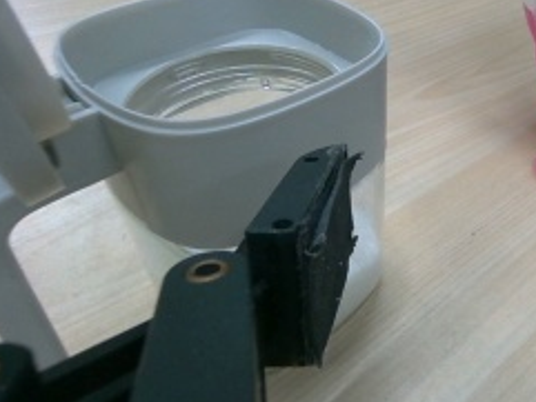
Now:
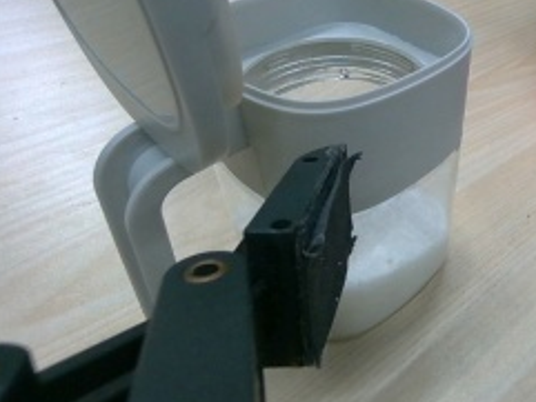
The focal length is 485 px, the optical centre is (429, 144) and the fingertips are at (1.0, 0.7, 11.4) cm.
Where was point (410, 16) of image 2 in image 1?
[326, 21]
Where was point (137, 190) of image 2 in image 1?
out of view
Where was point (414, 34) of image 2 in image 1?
[332, 40]
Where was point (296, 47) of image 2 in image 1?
[207, 56]
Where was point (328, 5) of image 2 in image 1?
[243, 10]
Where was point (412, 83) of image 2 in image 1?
[321, 91]
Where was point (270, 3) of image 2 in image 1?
[177, 6]
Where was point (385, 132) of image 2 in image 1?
[297, 144]
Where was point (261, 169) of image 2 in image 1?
[139, 198]
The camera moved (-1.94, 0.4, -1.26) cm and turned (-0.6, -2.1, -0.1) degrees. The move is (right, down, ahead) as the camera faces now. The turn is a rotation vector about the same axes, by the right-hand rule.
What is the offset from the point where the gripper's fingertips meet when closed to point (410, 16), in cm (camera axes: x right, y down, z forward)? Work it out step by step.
In image 1: (326, 21)
Lens distortion: small
Without the rotation = (326, 21) rotated by (0.6, 2.1, 0.1) degrees = (344, 16)
Parallax in x = 344 - 410 = -66 px
Pixels from centre = 344 - 429 = -85 px
Depth = (focal length · move right - pixels from centre · move ahead) / parallax = (485 · (-1.94) - (-85) · (-1.26)) / (-66) = (-940.9 - 107.1) / (-66) = -1048 / (-66) = 15.9 cm
Right of the camera = (x - centre x) · depth / focal length = (410 - 429) · 15.9 / 485 = -0.6 cm
Down from the camera = (y - centre y) · depth / focal length = (16 - 144) · 15.9 / 485 = -4.2 cm
From the fingertips = (right, down, depth) - fingertips = (-0.6, -4.2, 15.9) - (1.0, 0.7, 11.4) = (-1.6, -4.9, 4.5) cm
Would closing now pinch that exact spot? no
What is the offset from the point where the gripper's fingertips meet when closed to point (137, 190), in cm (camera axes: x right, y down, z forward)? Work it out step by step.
In image 1: out of view, so can't triangulate
Depth ≈ 11.0 cm
Right of the camera = (x - centre x) · depth / focal length = (137 - 429) · 11.0 / 485 = -6.6 cm
Down from the camera = (y - centre y) · depth / focal length = (190 - 144) · 11.0 / 485 = 1.0 cm
From the fingertips = (right, down, depth) - fingertips = (-6.6, 1.0, 11.0) - (1.0, 0.7, 11.4) = (-7.6, 0.3, -0.4) cm
Would closing now pinch that exact spot? no
